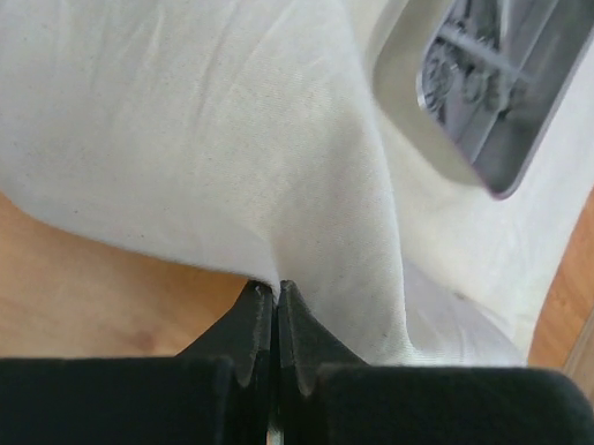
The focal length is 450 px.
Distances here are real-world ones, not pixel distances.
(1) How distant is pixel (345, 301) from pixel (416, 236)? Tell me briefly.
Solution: About 8.6 inches apart.
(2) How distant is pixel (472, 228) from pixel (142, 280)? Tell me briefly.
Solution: About 11.9 inches apart.
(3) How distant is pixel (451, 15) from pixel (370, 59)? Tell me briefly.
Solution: About 3.4 inches apart.
